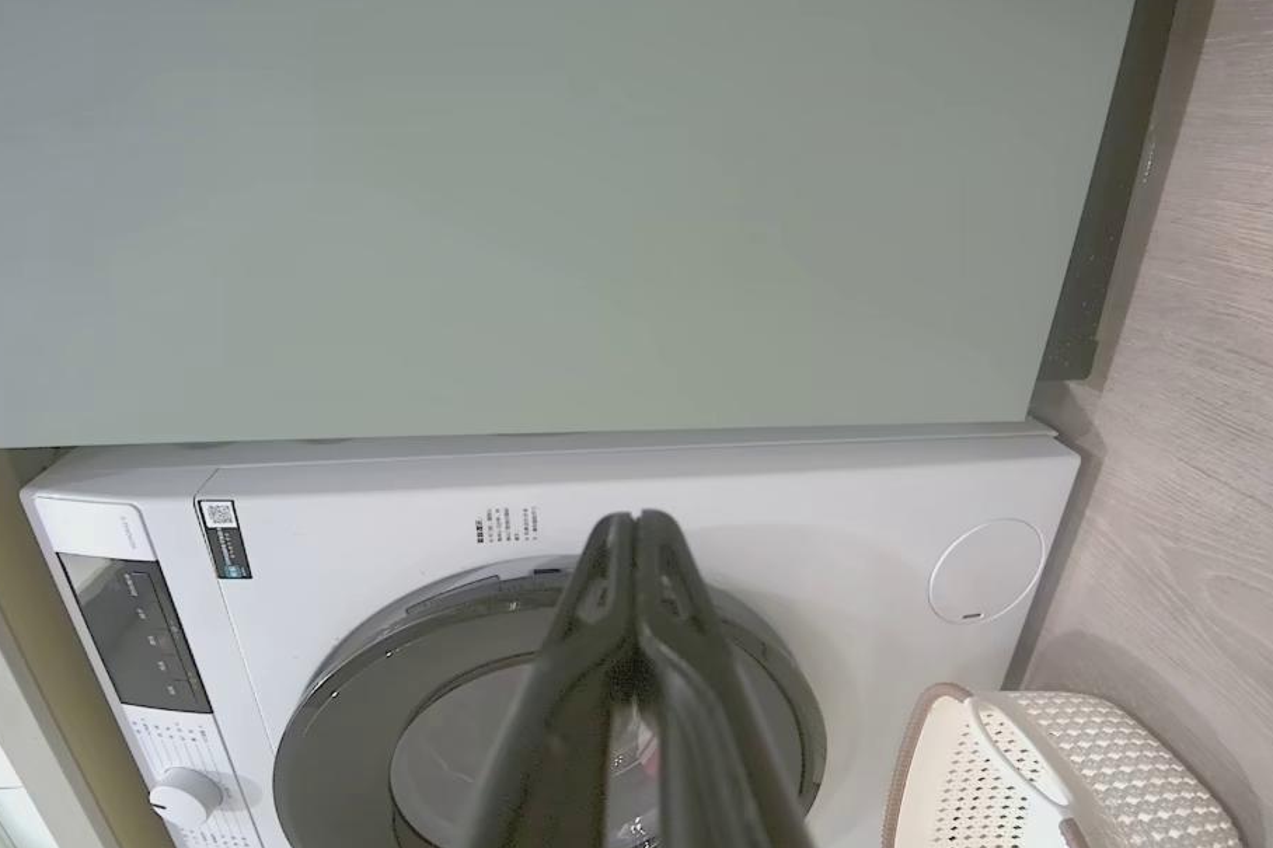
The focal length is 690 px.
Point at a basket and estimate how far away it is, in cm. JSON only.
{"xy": [1071, 803], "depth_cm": 46.8}
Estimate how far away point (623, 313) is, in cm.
49.5
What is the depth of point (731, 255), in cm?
48.9
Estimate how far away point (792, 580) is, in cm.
60.4
